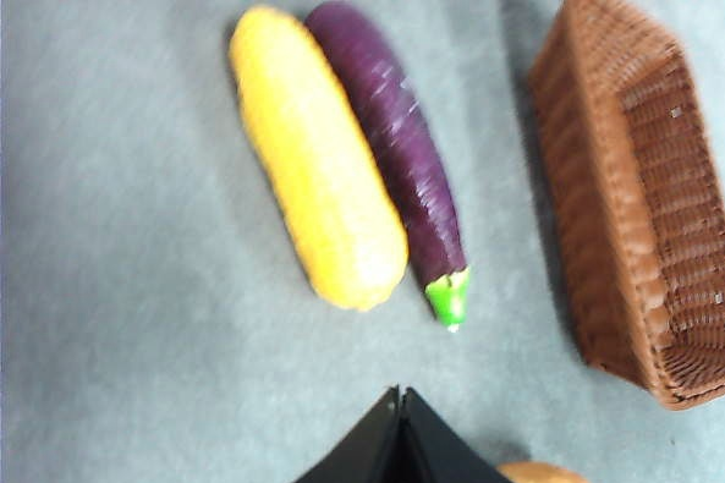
**If objects were handed over in order from the top of the image to the bottom, which of the eggplant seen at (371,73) or the yellow corn cob would be handed over last?**
the yellow corn cob

**If a horizontal line swept up the image from its bottom edge, which would it touch first, the yellow corn cob or the eggplant?**
the yellow corn cob

